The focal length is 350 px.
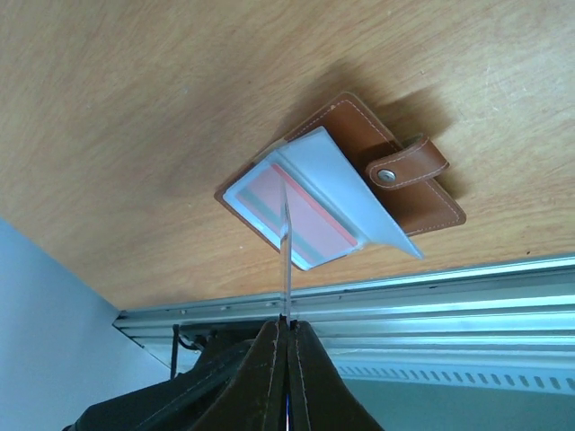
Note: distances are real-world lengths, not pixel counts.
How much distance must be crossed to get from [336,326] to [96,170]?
282mm

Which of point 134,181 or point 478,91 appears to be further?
point 134,181

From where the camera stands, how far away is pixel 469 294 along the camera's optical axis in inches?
10.47

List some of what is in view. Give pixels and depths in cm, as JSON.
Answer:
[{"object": "pink card", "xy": [296, 215], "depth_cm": 25.7}]

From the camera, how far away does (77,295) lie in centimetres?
62.2

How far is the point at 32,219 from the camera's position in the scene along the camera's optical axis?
1.542 feet

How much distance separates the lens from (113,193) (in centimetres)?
35.0

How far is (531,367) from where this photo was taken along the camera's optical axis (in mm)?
293

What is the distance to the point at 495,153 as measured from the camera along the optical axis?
185 mm

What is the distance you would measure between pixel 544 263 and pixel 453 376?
0.568 ft

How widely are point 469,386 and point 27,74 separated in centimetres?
47.9

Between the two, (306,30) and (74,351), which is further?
(74,351)

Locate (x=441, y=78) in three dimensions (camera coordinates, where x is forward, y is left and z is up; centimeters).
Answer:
(16.9, -7.6, 6.5)

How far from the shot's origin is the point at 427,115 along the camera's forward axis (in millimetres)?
184

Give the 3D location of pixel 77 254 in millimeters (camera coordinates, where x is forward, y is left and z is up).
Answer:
(497, 294, -59)

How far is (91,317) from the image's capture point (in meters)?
0.632

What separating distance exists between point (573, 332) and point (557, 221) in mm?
109
